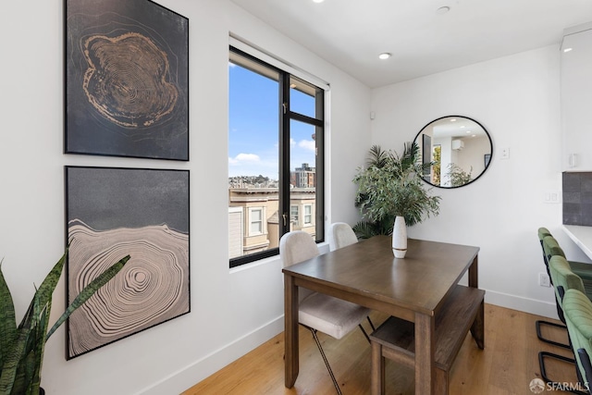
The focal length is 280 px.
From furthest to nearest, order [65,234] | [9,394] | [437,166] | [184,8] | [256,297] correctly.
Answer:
[437,166] > [256,297] > [184,8] > [65,234] > [9,394]

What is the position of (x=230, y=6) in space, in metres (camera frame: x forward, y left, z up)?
(2.12, 0.50, 1.46)

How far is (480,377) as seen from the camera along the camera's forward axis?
192 cm

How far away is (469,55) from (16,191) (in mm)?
3947

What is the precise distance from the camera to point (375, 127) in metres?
4.04

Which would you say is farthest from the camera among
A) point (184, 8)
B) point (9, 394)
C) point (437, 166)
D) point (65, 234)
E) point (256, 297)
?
point (437, 166)

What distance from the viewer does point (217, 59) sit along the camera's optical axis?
6.66 ft

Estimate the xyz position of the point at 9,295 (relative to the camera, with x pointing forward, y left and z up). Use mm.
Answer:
(1090, 1129, -387)

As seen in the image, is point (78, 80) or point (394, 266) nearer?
point (78, 80)

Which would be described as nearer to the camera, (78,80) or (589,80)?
(78,80)

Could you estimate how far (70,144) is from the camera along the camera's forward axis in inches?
53.6

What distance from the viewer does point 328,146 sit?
3271 mm

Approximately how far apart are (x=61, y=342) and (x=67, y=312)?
1.50 ft

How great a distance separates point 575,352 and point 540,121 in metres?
2.66

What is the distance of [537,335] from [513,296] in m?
0.65

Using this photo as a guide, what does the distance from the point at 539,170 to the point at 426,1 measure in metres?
2.11

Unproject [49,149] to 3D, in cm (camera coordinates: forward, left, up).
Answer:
(133, 119, 23)

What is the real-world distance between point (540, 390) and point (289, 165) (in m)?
2.50

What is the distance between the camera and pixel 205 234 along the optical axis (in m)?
1.97

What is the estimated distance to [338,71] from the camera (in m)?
3.38

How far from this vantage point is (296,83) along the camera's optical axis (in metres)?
2.92

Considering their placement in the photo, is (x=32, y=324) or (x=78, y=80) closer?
(x=32, y=324)

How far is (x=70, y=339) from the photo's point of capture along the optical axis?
1.36 meters
